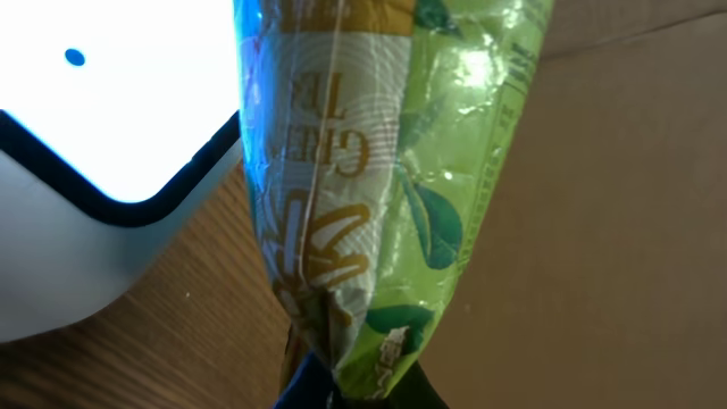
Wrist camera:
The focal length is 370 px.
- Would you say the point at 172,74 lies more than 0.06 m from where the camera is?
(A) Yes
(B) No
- A
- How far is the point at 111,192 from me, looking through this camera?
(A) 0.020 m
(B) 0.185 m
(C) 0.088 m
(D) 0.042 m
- C
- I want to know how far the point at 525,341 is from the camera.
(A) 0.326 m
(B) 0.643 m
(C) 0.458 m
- A
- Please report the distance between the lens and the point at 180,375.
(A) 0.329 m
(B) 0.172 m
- B
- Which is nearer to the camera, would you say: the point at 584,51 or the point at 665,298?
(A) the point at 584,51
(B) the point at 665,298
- A
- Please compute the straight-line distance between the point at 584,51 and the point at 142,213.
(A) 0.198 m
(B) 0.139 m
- A
